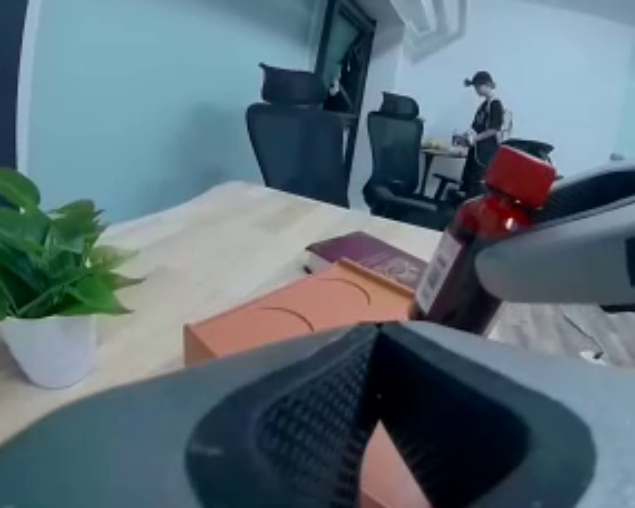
Which is nearer to the camera, would you say: the point at pixel (288, 317) or pixel (370, 61)?
point at pixel (288, 317)
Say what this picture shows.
A gripper is over a light wooden table with a potted plant, an orange box-like object, a dark red book-like item and a red-capped bottle, with office chairs and a person behind.
How far away does pixel (183, 18) sit from the point where this was shot in m? Just the number.
0.95
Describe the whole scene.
Grey gripper parts with dark textured pads fill the foreground, above a pale wooden table holding a green plant in a white pot, an orange box-like object and a flat dark red item. A bottle with a red cap and dark contents is on the right, next to part of the gripper. Behind the table are two dark office chairs, pale blue and white walls, and a person in dark clothes and a cap standing by another table.
distance camera pixel (562, 34)
(in m) Just the number.
2.40
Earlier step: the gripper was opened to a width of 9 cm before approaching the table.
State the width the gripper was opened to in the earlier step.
The gripper was opened to 9 cm.
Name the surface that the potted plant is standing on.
A light wooden table
In terms of depth, which comes first from the camera: the bottle at pixel (471, 255) or pixel (134, 3)?
bottle at pixel (471, 255)
